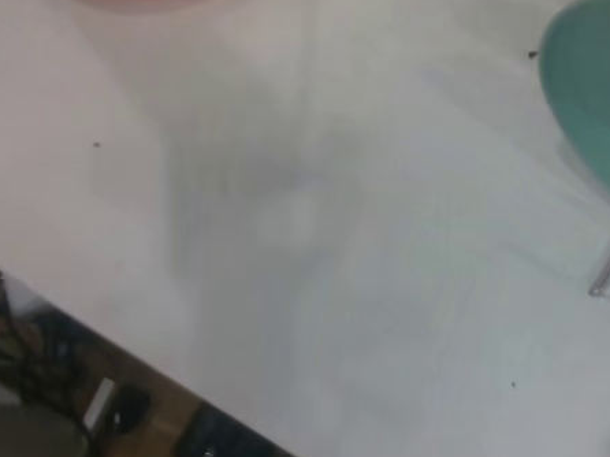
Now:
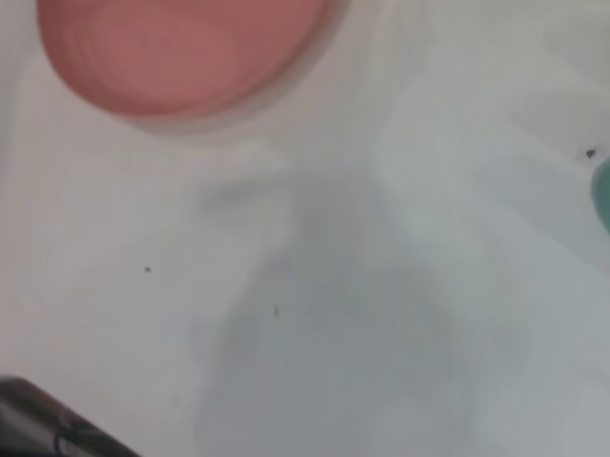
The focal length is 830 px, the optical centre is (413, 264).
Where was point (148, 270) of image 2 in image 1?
[95, 144]
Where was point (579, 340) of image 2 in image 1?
[510, 222]
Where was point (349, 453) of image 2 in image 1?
[288, 323]
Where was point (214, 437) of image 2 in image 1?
[154, 307]
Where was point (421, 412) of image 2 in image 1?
[360, 286]
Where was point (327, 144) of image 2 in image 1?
[279, 31]
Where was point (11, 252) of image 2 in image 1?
out of view
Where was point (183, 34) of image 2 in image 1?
out of view
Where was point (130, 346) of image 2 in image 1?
[71, 219]
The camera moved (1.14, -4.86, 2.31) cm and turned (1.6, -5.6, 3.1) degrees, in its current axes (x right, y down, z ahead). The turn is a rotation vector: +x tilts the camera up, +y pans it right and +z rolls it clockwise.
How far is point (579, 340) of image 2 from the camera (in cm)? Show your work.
Match in image 1: (510, 222)
Lens distortion: small
Without the rotation = (510, 222) rotated by (-1.6, 5.6, -3.1) degrees = (591, 237)
Parallax in y = 237 - 340 = -103 px
Pixels from centre = 237 - 264 = -27 px
Depth = (focal length * move down - pixels from centre * move ahead) / parallax = (830 * (-4.86) - (-27) * 2.31) / (-103) = (-4033.8 - (-62.37)) / (-103) = -3971.43 / (-103) = 38.6 cm
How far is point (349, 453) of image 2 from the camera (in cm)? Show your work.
Match in image 1: (288, 323)
Lens distortion: small
Without the rotation = (288, 323) rotated by (-1.6, 5.6, -3.1) degrees = (374, 350)
Parallax in y = 350 - 453 = -103 px
Pixels from centre = 350 - 264 = 86 px
Depth = (focal length * move down - pixels from centre * move ahead) / parallax = (830 * (-4.86) - 86 * 2.31) / (-103) = (-4033.8 - 198.66) / (-103) = -4232.46 / (-103) = 41.1 cm
